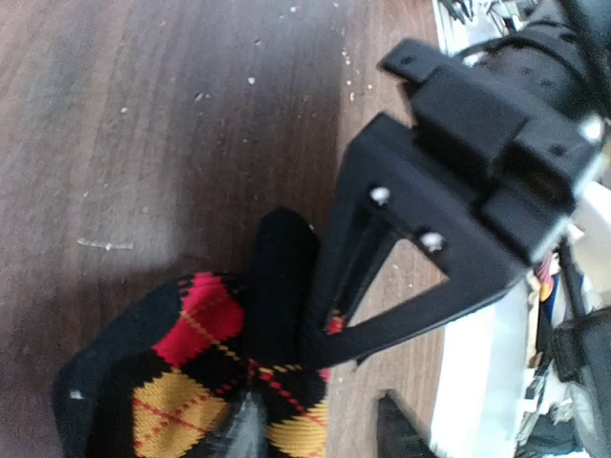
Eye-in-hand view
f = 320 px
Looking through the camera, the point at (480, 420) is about thirty-two centimetres away.
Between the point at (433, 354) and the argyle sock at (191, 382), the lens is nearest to the argyle sock at (191, 382).
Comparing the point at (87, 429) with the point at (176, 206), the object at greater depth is the point at (176, 206).
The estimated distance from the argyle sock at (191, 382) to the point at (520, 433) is seventy-eight centimetres.
